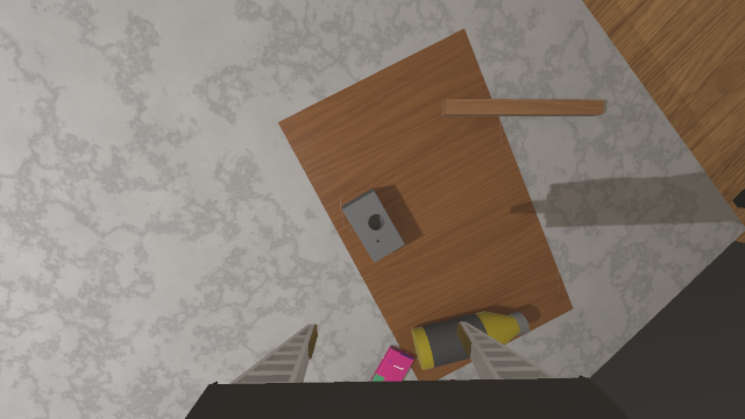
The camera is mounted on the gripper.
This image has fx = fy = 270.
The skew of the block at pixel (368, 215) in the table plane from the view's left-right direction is 60°.
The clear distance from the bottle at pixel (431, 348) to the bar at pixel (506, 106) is 0.275 m.
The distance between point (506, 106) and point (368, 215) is 0.230 m.
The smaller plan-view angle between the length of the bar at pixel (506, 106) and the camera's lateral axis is 1°.
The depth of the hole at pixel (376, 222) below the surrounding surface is 0.020 m.
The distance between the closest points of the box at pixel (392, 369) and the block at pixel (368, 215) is 0.146 m.
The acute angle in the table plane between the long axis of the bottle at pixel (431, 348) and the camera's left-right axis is 12°.
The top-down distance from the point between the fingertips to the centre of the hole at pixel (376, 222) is 0.023 m.
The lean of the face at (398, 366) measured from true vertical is 90°.
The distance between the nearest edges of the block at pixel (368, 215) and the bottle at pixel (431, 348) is 0.122 m.
